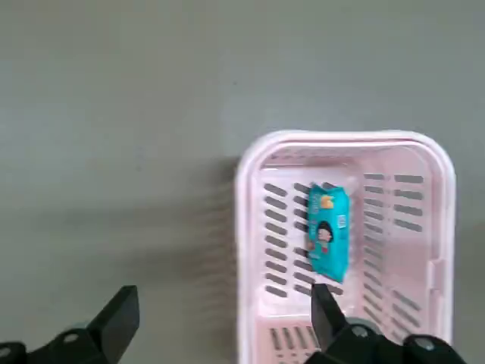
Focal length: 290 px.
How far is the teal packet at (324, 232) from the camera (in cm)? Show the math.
Real size ~ 5.0 cm
Edges: (309, 232), (348, 233)
Apparent size = sqrt((348 - 309)**2 + (233 - 232)**2) = 39 px
Distance = focal length * real size / apparent size = 290 * 5.0 / 39 = 37.2 cm
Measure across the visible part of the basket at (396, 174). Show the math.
Real size ~ 20.1 cm
Edges: (238, 247), (453, 247)
Apparent size = 453 - 238 = 215 px
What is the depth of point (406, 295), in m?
0.317
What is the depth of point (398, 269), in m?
0.330
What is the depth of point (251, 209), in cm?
25.9
